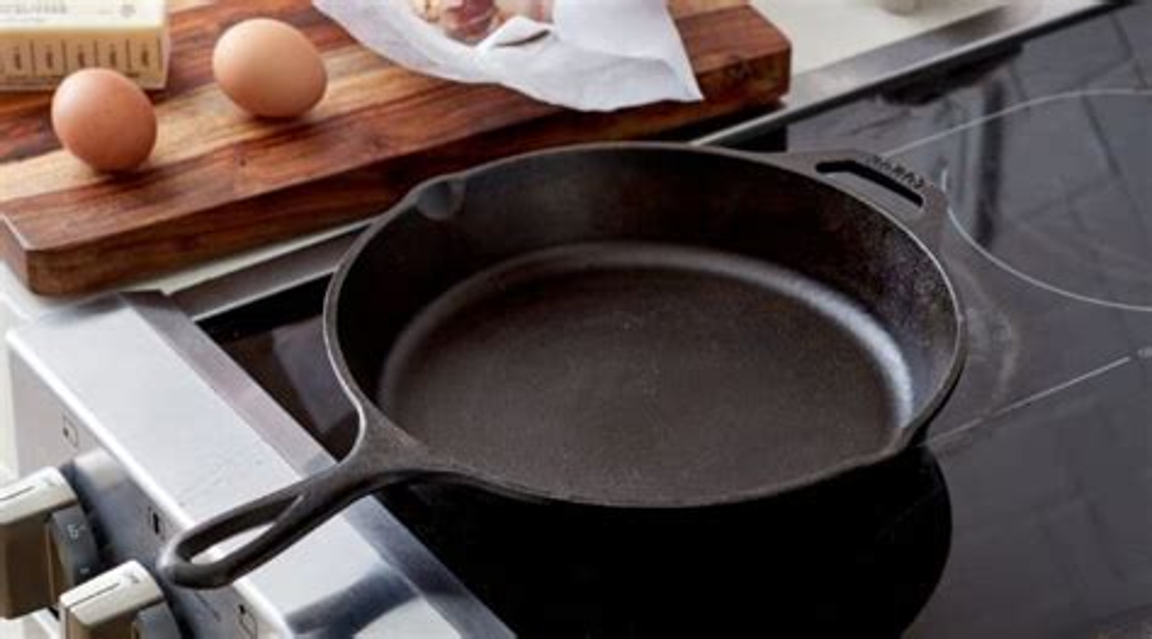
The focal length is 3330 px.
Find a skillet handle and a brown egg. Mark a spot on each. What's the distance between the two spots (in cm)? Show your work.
Skillet handle: pixel (290, 511), depth ≈ 140.8 cm
Brown egg: pixel (268, 69), depth ≈ 176.4 cm
Gap in the image plane ≈ 21.8 cm
Depth gap = 176.4 − 140.8 = 35.6 cm
Straight-line distance = √(gap in the image plane² + depth gap²) = √(21.8² + 35.6²) = 41.7 cm
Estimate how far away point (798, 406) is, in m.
1.604
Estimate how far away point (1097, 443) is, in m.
1.625
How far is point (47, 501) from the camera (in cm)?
159.6
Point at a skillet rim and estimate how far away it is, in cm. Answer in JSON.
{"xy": [523, 492], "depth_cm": 143.7}
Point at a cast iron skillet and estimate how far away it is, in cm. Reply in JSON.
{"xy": [620, 334], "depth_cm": 166.1}
